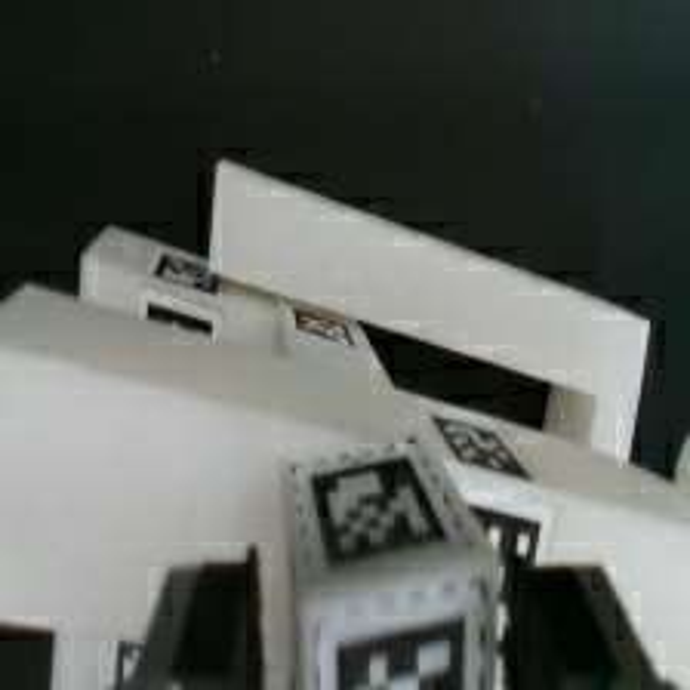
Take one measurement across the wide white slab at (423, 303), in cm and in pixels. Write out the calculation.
Actual size ≈ 16.8 cm
Opposite edges: (214, 217), (639, 392)
Size in the image = √((639 - 214)² + (392 - 217)²) = 460 px
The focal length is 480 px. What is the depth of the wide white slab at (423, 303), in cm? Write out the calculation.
Distance from the camera = focal length · actual size / size in the image = 480 · 16.8 / 460 = 17.5 cm
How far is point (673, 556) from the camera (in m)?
0.12
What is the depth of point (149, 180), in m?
0.18
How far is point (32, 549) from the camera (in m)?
0.09
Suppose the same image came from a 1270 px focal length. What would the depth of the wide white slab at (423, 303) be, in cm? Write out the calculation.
Distance from the camera = focal length · actual size / size in the image = 1270 · 16.8 / 460 = 46.4 cm
